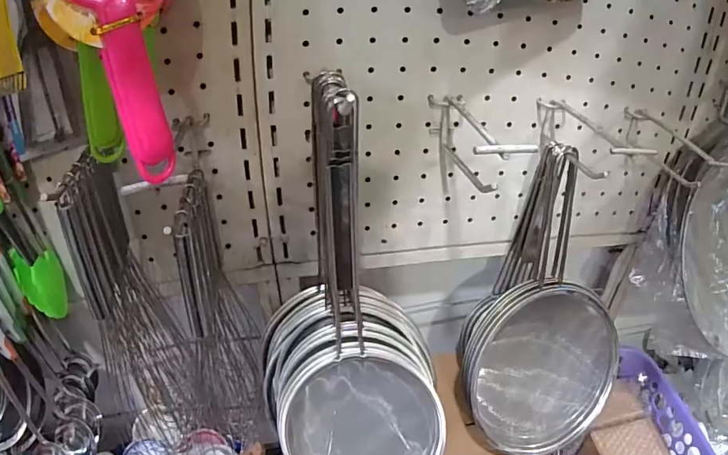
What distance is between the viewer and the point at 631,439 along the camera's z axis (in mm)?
646

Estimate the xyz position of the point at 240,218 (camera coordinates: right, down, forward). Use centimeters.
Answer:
(-13.1, -1.2, 50.8)

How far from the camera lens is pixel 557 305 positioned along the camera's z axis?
1.845ft

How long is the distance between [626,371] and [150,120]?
0.82 meters

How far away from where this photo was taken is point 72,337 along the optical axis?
61.6 cm

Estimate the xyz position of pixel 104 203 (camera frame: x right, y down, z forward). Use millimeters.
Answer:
(-235, -32, 398)

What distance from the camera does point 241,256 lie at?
53.3 cm

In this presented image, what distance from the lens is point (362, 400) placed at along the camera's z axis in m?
0.46

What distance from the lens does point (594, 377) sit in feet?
1.81

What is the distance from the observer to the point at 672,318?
1.673 feet

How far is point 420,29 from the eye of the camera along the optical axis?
425 mm

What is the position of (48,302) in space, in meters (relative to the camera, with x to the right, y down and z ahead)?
(-0.327, 0.057, 0.418)

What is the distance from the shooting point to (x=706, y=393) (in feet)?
2.23
